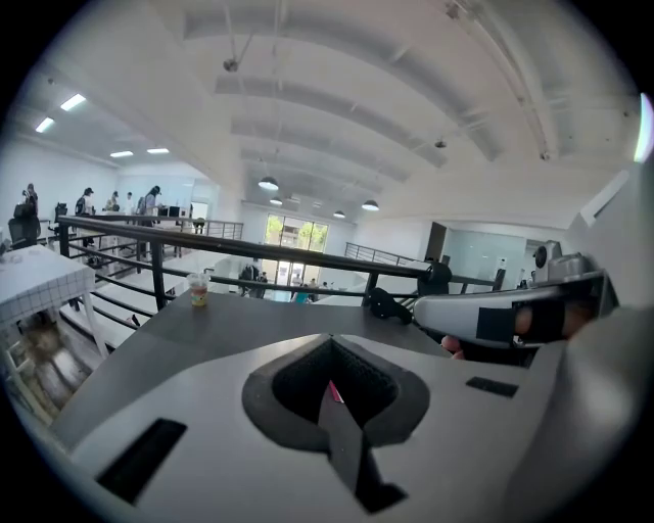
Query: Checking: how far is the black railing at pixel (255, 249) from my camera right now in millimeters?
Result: 788 mm
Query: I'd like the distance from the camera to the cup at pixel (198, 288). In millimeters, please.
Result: 523 mm
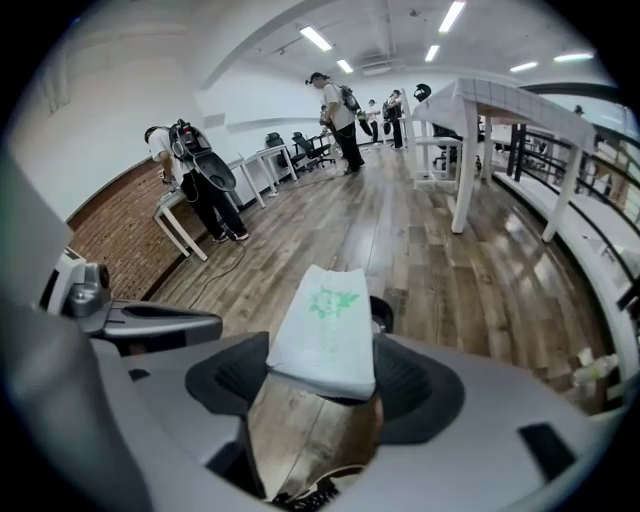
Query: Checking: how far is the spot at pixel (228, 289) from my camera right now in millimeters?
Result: 951 mm
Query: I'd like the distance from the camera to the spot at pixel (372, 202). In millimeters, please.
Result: 1230 mm
